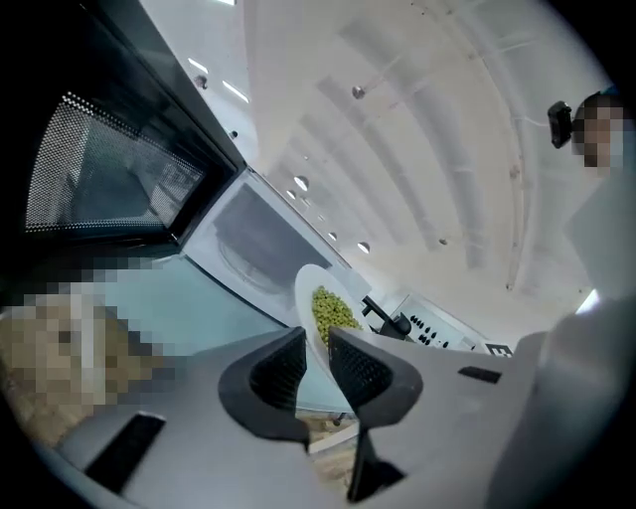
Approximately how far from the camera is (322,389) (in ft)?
0.941

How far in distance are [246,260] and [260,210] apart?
15.8 centimetres

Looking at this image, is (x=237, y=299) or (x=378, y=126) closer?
(x=237, y=299)

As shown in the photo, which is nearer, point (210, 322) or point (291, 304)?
point (210, 322)

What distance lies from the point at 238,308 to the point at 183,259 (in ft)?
0.559

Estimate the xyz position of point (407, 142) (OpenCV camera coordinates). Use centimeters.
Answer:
(178.7, -219.4, 229.6)

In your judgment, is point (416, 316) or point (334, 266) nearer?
point (334, 266)

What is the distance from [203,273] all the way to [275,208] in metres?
0.232

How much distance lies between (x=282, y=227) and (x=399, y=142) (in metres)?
3.507

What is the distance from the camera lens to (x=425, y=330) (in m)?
4.601

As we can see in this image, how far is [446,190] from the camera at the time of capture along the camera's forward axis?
245.0cm

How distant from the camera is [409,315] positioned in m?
5.066

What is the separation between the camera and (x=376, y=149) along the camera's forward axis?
2987mm

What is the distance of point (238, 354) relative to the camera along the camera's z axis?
2.55 inches

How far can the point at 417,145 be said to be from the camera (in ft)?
7.187

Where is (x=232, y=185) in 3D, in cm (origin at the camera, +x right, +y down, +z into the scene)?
(-17.3, -13.8, 26.5)

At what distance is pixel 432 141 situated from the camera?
1.882 metres
